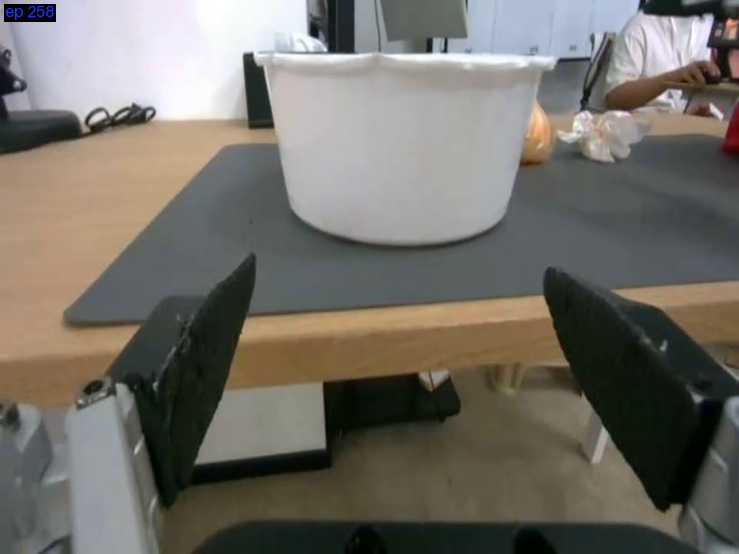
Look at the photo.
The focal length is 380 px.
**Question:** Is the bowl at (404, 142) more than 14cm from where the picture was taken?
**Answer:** Yes.

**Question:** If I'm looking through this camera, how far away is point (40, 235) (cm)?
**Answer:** 30.7

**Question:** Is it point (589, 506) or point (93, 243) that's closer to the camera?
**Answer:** point (93, 243)

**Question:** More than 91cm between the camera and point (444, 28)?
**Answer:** Yes.

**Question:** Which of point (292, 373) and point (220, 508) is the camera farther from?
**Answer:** point (220, 508)

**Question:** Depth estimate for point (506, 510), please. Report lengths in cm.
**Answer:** 102.6

